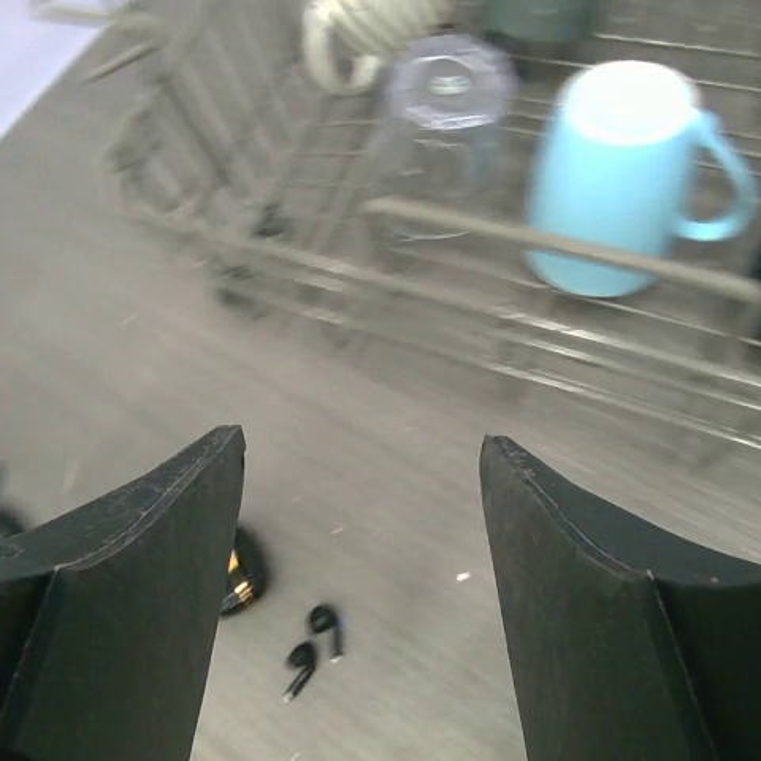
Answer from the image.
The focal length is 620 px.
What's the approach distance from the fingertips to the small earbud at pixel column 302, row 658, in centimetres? It's 2.0 centimetres.
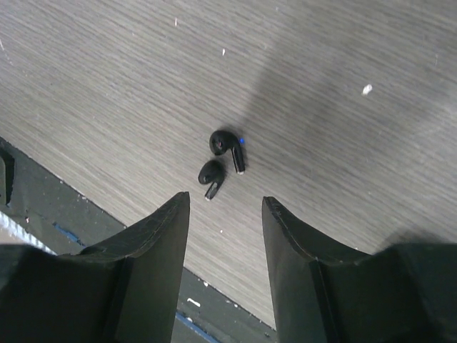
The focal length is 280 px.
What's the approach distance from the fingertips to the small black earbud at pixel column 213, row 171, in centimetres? It's 3.3 centimetres.
